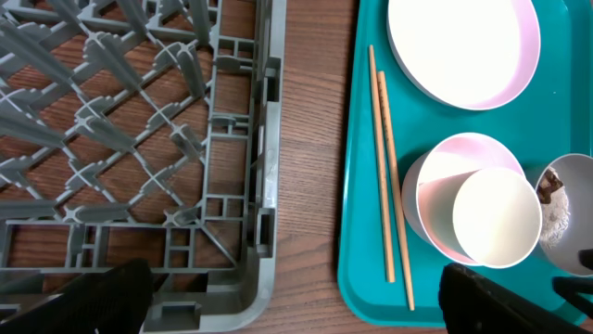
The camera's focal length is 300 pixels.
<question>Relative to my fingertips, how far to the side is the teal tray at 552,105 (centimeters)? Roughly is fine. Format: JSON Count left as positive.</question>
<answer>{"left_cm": -31}</answer>
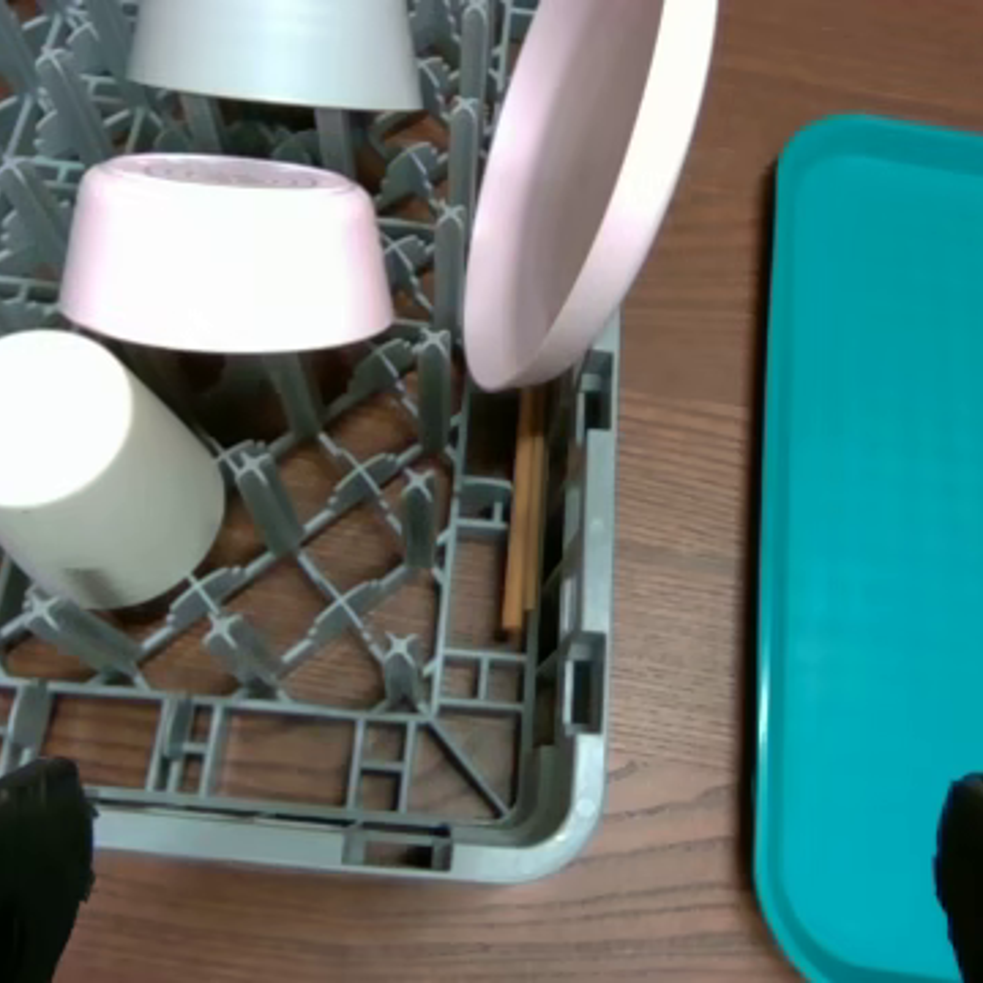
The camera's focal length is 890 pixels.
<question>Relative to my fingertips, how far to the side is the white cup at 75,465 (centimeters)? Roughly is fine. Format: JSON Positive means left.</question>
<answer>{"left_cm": 13}</answer>
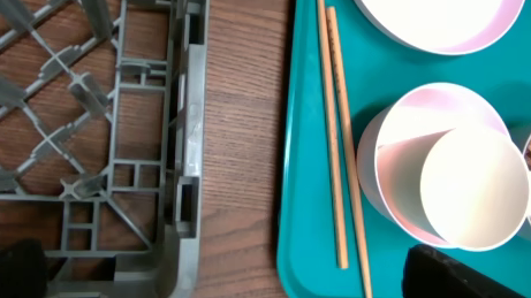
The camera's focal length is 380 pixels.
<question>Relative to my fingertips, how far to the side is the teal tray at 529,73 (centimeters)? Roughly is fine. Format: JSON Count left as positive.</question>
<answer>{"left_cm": -29}</answer>
